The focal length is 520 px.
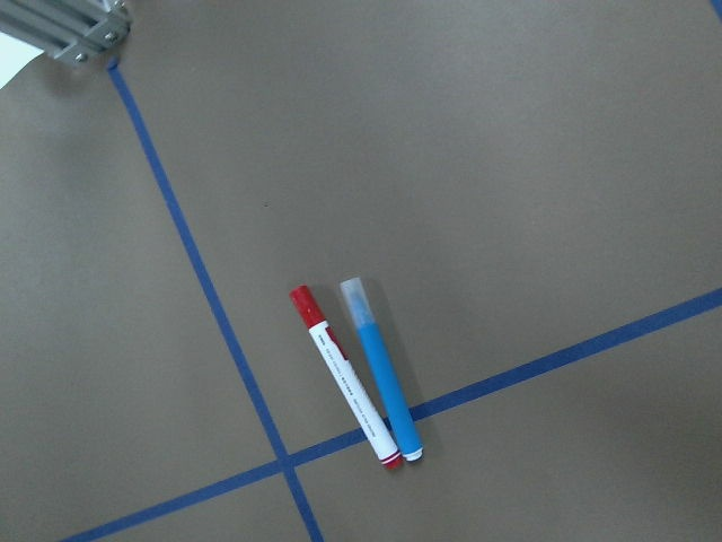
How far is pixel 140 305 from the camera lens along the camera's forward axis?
436 mm

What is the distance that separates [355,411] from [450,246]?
13.4cm

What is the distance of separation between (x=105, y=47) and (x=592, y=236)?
0.413 m

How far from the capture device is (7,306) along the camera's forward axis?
0.478 m

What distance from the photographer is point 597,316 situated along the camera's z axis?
0.334 metres

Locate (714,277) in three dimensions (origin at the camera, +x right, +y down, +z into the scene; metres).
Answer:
(0.214, 0.005, 0.315)

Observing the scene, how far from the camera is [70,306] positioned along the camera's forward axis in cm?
45.7

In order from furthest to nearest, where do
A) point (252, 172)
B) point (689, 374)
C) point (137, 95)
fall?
point (137, 95), point (252, 172), point (689, 374)

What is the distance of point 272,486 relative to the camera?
15.84 inches

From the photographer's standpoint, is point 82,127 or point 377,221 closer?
point 377,221

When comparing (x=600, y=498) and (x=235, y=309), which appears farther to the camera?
(x=235, y=309)

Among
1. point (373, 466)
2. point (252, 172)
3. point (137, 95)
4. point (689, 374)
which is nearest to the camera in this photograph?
point (689, 374)

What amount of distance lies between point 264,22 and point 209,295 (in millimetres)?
217

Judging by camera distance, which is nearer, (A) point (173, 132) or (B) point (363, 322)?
(B) point (363, 322)

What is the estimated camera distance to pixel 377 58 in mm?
374

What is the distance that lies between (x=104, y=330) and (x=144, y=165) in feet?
0.476

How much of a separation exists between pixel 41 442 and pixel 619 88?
0.545 m

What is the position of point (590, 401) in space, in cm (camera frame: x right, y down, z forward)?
(14.8, 8.5, 33.6)

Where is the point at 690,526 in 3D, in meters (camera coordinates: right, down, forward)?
(0.204, 0.159, 0.320)

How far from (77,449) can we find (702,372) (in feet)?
1.603

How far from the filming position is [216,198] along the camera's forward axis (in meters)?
0.414

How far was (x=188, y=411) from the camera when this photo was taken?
1.388 ft

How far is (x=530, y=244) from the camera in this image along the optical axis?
1.134ft
